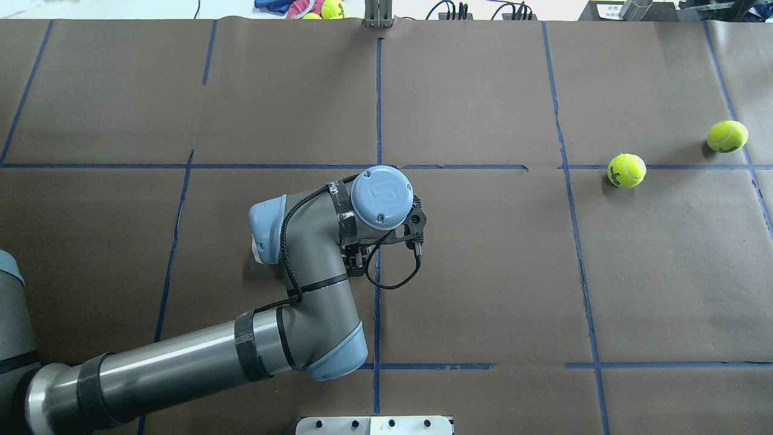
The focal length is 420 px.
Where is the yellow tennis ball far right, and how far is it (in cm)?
(728, 136), 87.1 cm
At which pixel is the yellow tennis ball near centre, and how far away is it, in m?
(624, 170), 0.836 m
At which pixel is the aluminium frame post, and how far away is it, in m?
(378, 13), 0.992 m
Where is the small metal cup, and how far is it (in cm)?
(631, 10), 108.0 cm
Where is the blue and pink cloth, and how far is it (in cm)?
(295, 9), 116.6 cm
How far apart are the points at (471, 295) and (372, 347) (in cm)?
20.9
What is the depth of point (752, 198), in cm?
88.2
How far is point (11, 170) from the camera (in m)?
0.885
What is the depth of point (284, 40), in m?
1.017
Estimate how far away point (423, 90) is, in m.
0.974
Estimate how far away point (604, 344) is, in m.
0.771
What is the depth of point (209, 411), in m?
0.730
